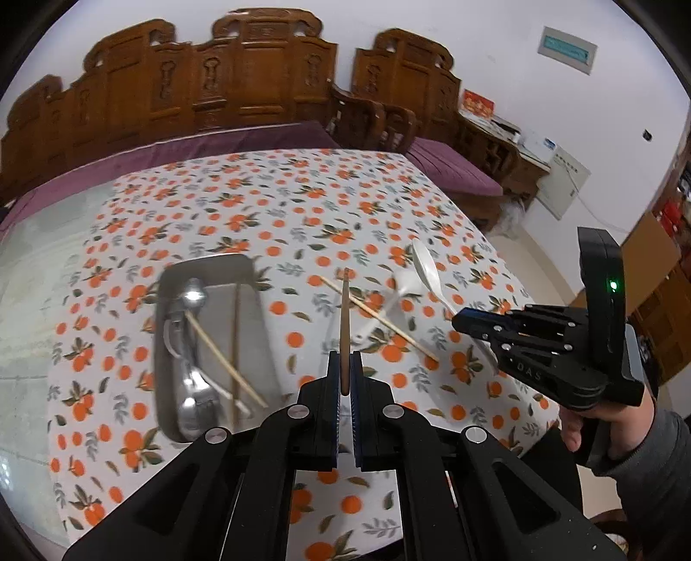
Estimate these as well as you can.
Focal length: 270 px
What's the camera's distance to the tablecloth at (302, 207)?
18.6 in
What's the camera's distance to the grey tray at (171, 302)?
11.1 in
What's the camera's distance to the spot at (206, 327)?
11.4 in
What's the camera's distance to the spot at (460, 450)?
2.4 in
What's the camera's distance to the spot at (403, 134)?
31.4 in
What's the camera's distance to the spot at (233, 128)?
39.0 in
